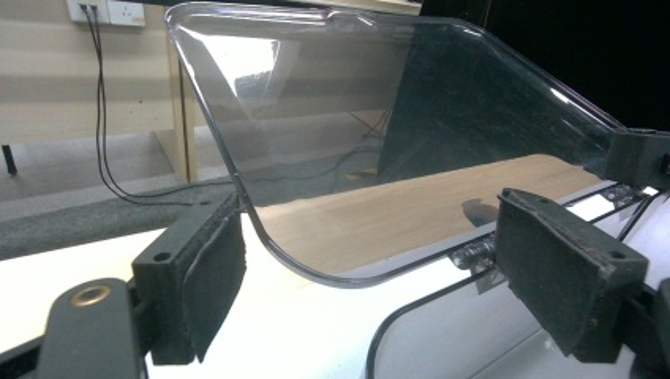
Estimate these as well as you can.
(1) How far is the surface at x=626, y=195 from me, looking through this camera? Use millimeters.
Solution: 161 millimeters
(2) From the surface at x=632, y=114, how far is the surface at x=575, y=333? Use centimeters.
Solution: 120 centimeters
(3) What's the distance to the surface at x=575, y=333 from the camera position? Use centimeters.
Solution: 7 centimeters
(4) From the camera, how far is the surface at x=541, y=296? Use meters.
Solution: 0.08 meters
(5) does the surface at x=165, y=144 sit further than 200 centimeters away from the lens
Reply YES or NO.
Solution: NO
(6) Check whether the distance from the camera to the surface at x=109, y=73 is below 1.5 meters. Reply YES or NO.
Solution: YES
